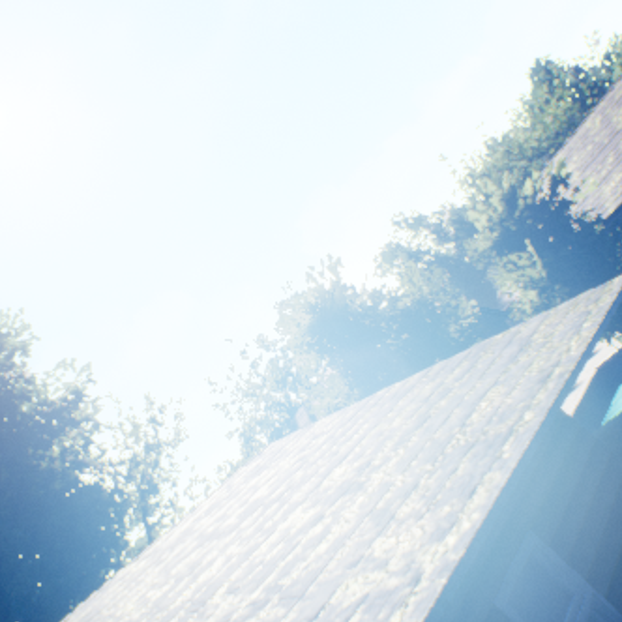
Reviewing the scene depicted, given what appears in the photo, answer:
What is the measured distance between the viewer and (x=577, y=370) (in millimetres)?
5543

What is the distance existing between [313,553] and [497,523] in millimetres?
2094

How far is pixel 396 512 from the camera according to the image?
15.3 ft

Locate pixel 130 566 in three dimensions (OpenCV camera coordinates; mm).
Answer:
(-2923, 4132, 9334)

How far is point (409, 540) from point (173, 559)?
4.98 m

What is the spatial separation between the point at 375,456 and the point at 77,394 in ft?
146

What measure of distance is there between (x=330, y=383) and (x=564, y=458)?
1108cm

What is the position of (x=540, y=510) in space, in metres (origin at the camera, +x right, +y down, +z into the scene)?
(2.39, 2.11, 6.32)

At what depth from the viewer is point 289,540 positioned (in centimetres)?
563

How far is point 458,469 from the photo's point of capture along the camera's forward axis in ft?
15.5

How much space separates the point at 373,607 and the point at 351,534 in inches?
51.4

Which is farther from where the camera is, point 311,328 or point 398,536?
point 311,328

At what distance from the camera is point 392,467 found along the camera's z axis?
579 cm

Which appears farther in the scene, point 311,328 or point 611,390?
point 611,390

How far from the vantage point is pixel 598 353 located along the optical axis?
25.8 metres

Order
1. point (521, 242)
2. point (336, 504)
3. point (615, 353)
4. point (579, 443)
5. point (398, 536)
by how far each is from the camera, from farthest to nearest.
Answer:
point (615, 353)
point (521, 242)
point (579, 443)
point (336, 504)
point (398, 536)

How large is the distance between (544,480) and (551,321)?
1.87m

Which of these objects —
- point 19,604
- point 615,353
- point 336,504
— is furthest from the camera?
point 19,604

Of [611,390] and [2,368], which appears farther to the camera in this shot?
[2,368]

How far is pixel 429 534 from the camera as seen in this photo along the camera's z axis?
13.0ft

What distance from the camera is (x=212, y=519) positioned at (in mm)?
8742

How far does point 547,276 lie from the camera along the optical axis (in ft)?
42.8

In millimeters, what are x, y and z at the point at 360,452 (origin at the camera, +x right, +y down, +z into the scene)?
(572, 1696, 7068)
